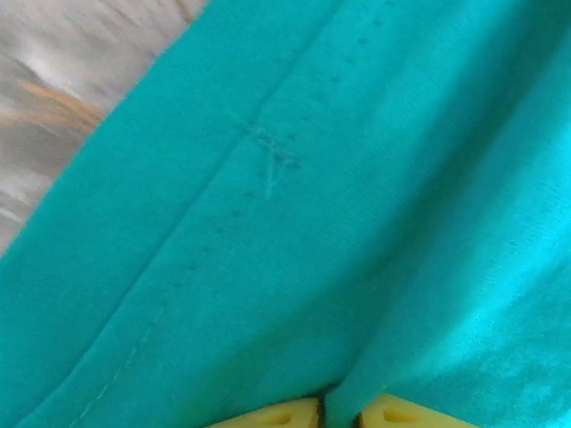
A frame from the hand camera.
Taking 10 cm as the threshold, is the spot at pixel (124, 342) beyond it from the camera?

no

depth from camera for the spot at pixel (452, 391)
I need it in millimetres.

89

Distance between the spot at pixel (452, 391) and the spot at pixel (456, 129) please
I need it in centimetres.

5.0

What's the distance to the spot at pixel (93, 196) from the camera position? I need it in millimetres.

72

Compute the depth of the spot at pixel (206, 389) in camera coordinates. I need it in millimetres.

79

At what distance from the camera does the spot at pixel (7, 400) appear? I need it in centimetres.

7.8

